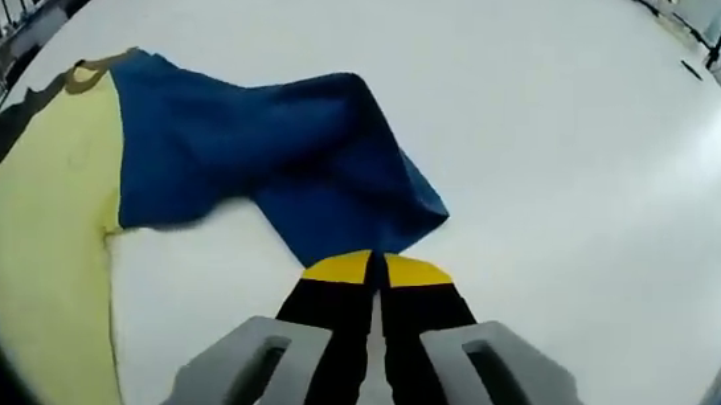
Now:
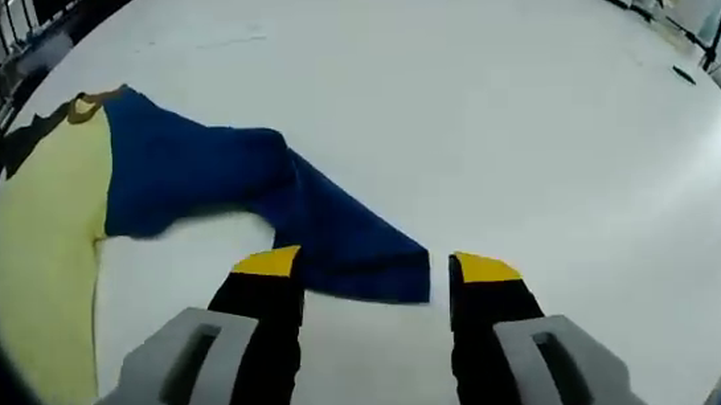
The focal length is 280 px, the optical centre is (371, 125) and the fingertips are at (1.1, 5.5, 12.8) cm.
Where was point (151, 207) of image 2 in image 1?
[173, 190]
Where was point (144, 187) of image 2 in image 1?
[164, 166]
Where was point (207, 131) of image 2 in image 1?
[243, 93]
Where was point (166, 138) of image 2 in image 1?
[189, 104]
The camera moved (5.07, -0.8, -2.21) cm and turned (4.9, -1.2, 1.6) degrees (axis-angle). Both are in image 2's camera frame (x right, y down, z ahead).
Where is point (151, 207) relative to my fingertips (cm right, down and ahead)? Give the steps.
Match in image 1: (173, 190)
Lens distortion: too large to triangulate
Depth by eye: about 14.4 cm
Right of the camera: about -15.3 cm
Down from the camera: about 5.6 cm
From the fingertips = (right, down, depth) - fingertips = (-15.3, 5.6, 14.4) - (1.1, 5.5, 12.8) = (-16.4, 0.1, 1.6) cm
Between the fingers? no
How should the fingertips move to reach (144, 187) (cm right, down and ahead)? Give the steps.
Match in image 1: (164, 166)
Lens distortion: too large to triangulate
Depth by eye: about 15.0 cm
Right of the camera: about -16.4 cm
Down from the camera: about 4.4 cm
From the fingertips = (right, down, depth) - fingertips = (-16.4, 4.4, 15.0) - (1.1, 5.5, 12.8) = (-17.5, -1.1, 2.2) cm
Between the fingers? no
